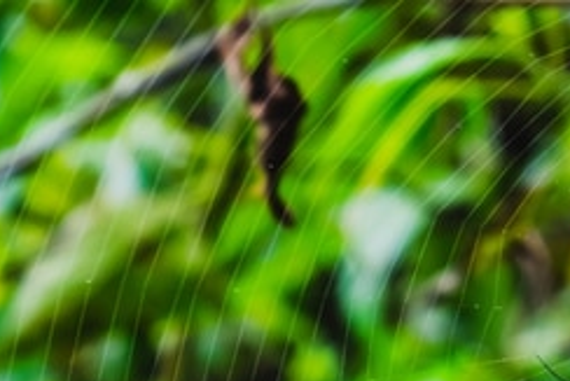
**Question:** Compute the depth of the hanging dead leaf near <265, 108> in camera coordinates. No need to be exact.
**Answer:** 110 cm

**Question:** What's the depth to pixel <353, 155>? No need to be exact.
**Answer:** 120 cm

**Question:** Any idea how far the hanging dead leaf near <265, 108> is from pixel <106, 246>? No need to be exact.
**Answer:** 15 cm

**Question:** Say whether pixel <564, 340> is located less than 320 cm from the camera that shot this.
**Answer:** Yes

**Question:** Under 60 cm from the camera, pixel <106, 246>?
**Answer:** No

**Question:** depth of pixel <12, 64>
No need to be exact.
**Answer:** 120 cm

